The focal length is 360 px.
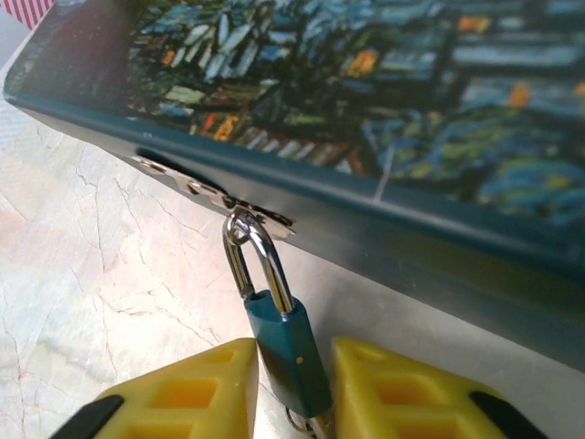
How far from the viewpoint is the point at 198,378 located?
71 mm

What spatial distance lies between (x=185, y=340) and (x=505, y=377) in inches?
3.98

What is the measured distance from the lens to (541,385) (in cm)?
7.8

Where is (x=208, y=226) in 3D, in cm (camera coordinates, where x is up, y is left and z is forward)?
(-0.2, 3.3, 14.8)

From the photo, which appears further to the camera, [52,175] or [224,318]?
[52,175]

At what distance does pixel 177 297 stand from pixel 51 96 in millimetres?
83

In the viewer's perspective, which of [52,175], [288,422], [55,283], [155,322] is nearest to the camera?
[288,422]

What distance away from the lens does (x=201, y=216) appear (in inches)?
6.02

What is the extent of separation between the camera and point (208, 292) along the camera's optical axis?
0.442 feet

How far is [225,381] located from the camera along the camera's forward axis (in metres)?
0.069

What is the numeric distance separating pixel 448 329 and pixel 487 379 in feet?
0.044

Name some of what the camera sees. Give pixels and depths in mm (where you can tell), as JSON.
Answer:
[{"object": "padlock", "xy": [275, 315], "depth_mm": 84}, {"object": "metal hasp", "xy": [212, 192]}, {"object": "thin silvery shackle", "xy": [258, 261]}]

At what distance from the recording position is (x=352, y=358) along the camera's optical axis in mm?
77

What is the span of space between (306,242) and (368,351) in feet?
0.109

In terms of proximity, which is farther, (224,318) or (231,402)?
(224,318)

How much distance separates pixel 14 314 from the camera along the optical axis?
200mm

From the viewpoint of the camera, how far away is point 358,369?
72mm

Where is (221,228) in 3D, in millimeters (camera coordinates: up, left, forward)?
(-3, 27, 144)
